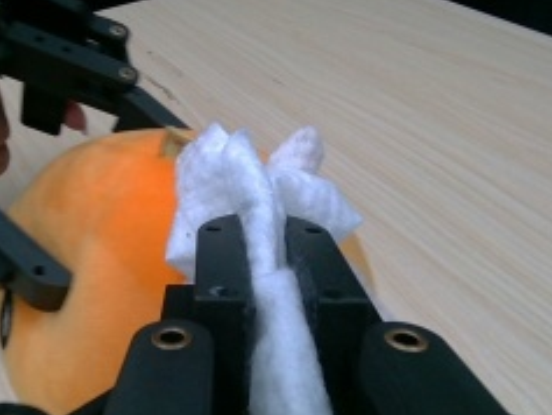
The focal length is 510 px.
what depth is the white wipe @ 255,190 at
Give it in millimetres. Around 120 millimetres.
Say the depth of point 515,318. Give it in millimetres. Around 246 millimetres.
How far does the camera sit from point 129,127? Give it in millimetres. Around 188 millimetres.
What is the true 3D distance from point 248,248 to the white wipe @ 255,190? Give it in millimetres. Around 24 millimetres.
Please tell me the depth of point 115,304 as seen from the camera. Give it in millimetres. Around 115 millimetres.
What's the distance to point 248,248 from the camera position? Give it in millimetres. Around 100 millimetres.
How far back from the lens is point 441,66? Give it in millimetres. Around 441 millimetres.
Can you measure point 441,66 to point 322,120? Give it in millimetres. Around 137 millimetres.
